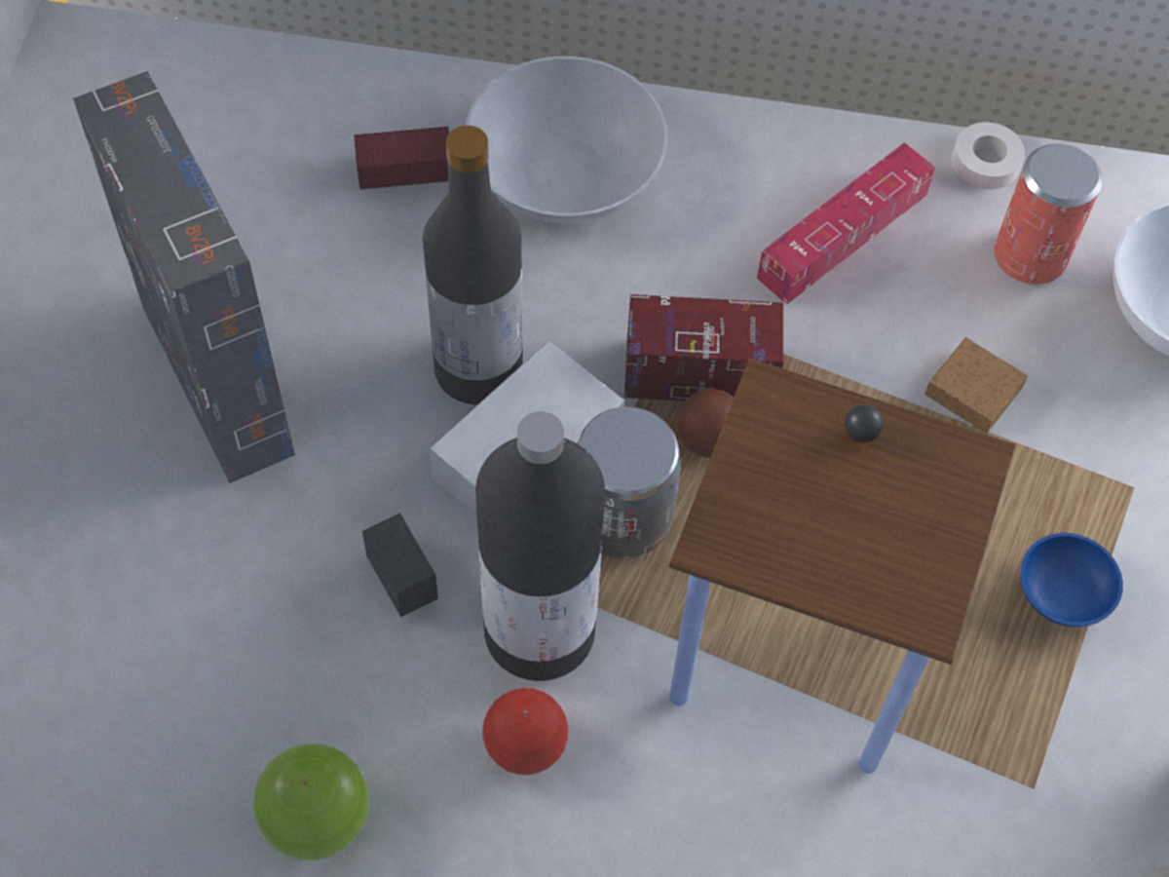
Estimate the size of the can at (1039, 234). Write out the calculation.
Real size ≈ 12.9 cm
Edge pixels: (1022, 282), (1073, 147)
Size in the image = √((1073 − 1022)² + (282 − 147)²) = 144 px
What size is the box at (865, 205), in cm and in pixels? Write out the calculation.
Real size ≈ 18.9 cm
Edge pixels: (764, 285), (925, 159)
Size in the image = √((925 − 764)² + (285 − 159)²) = 204 px
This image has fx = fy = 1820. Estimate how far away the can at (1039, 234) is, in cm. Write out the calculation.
Distance = focal length × real size / size in the image = 1820 × 12.9 / 144 = 163.0 cm
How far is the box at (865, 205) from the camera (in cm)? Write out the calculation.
Distance = focal length × real size / size in the image = 1820 × 18.9 / 204 = 168.6 cm
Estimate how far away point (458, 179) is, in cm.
130.9
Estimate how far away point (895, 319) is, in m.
1.59
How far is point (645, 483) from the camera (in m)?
1.37
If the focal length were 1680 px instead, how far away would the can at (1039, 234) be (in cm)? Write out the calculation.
Distance = focal length × real size / size in the image = 1680 × 12.9 / 144 = 150.5 cm
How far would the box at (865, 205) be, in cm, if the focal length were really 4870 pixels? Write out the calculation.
Distance = focal length × real size / size in the image = 4870 × 18.9 / 204 = 451.2 cm
